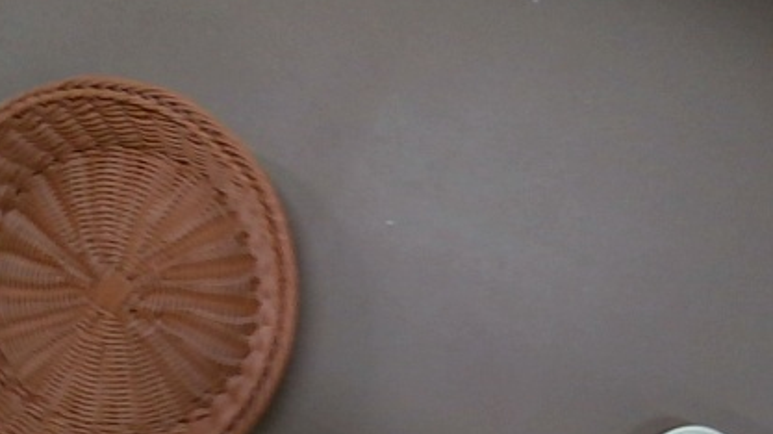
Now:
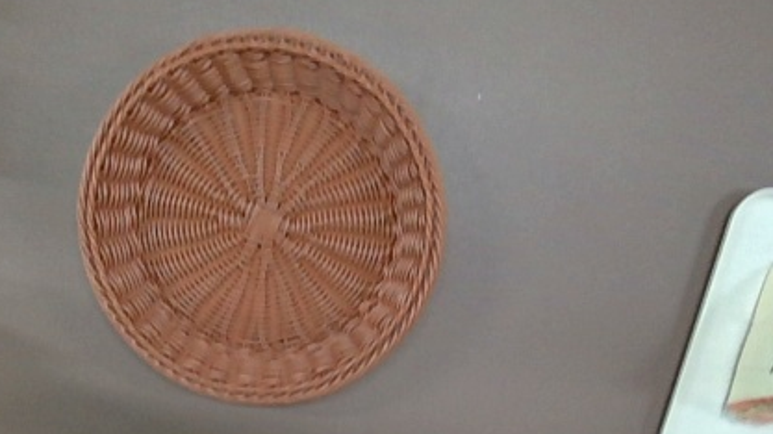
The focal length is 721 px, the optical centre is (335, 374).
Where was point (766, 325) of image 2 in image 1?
out of view
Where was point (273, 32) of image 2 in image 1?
[162, 91]
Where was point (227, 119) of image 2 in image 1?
[106, 170]
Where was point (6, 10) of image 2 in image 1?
out of view
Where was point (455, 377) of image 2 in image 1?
out of view
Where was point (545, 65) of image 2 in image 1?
[473, 209]
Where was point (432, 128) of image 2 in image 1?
[327, 242]
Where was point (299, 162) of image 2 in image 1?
[169, 237]
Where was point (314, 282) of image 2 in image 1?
[150, 371]
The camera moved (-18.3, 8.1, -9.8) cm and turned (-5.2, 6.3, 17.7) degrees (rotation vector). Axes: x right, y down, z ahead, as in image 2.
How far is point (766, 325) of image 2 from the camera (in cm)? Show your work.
Same point in image 1: out of view, so can't triangulate
Estimated depth ≈ 62.9 cm
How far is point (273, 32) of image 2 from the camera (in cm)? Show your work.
Same point in image 1: (162, 91)
Lens distortion: small
Without the rotation = (162, 91) rotated by (5.2, -6.3, -17.7) degrees = (-28, 85)
Shift in x = -28 - 273 = -301 px
Pixels from centre = -28 - 335 = -363 px
Depth = (focal length * move right - pixels from centre * move ahead) / shift = (721 * (-18.3) - (-363) * (-9.8)) / (-301) = (-13194.3 - 3557.4) / (-301) = -16751.7 / (-301) = 55.7 cm
